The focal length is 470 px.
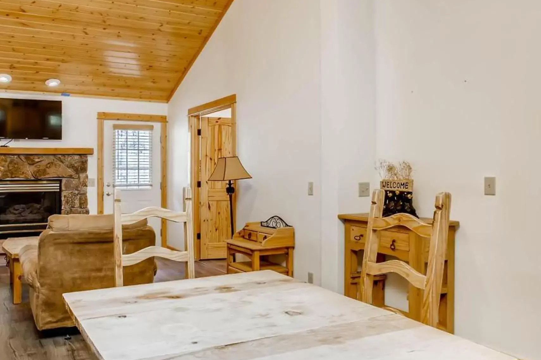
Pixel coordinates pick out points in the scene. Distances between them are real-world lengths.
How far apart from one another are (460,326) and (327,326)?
2207 millimetres

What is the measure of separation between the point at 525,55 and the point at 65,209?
19.4 ft

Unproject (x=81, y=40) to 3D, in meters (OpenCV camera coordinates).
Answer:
(-2.32, -1.71, 5.55)

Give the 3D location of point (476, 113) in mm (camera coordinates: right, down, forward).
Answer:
(1281, -420, 3158)

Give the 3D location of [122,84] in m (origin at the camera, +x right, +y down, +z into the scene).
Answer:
(-2.19, -1.41, 6.71)

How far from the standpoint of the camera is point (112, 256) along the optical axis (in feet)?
10.6

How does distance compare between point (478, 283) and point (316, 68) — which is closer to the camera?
point (478, 283)

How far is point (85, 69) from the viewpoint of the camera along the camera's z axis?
6.15 metres

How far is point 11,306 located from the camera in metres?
3.93

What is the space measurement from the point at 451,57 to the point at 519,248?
130 cm

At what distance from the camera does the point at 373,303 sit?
212 centimetres

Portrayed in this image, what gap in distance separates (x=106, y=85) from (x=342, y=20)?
4.15 meters

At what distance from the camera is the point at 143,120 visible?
7224 mm

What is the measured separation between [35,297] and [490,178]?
10.3 ft

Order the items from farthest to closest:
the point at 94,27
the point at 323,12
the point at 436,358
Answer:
the point at 94,27, the point at 323,12, the point at 436,358

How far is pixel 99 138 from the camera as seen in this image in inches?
272

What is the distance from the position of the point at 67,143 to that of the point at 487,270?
5.74 metres

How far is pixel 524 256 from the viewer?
2907 millimetres

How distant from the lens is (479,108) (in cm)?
314

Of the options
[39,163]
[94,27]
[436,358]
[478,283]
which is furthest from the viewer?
[39,163]

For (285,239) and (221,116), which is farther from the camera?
(221,116)

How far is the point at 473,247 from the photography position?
3.21 meters
